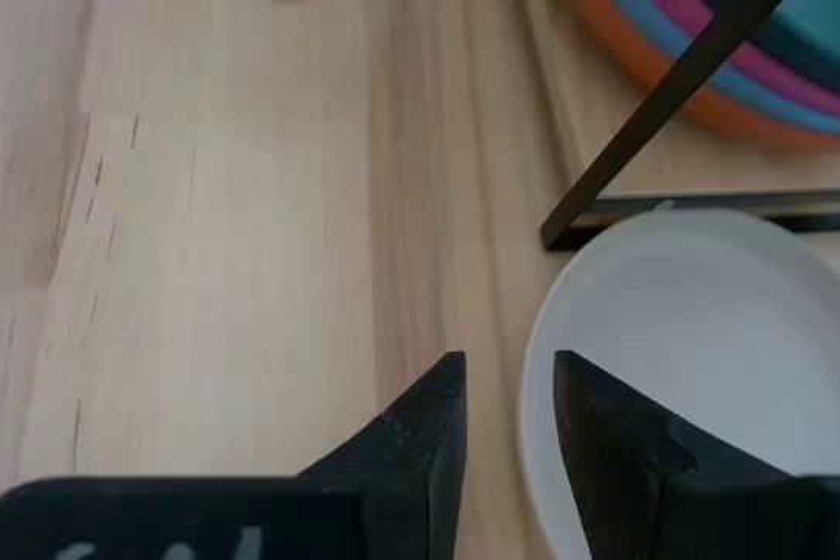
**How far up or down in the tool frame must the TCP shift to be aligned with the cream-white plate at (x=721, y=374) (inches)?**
Shift 2.3 in down.

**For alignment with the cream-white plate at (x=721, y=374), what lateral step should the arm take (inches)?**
It's 4.0 in to the right.

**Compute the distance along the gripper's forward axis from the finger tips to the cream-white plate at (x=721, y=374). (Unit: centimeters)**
9.8 cm.

